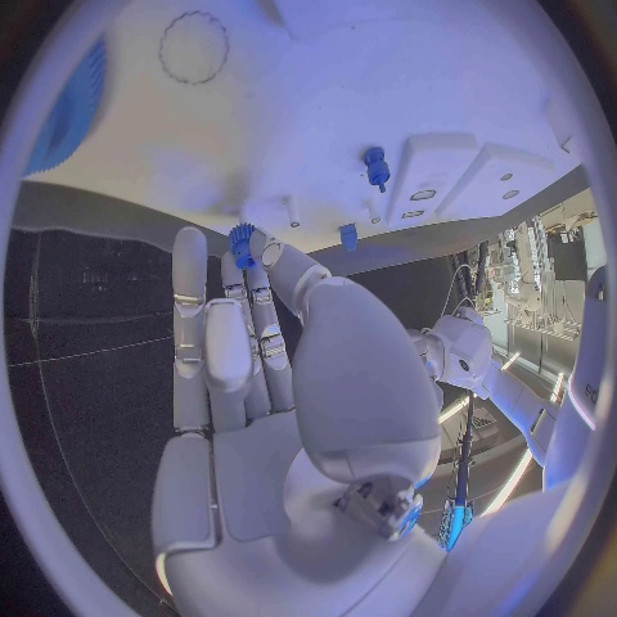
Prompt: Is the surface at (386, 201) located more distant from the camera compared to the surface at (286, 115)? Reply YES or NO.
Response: YES.

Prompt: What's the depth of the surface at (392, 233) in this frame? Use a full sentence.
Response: Seen from the camera, the surface at (392, 233) lies at a depth of 246 mm.

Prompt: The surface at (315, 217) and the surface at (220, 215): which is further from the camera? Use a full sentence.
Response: Out of the surface at (315, 217) and the surface at (220, 215), the one further from the camera is the surface at (315, 217).

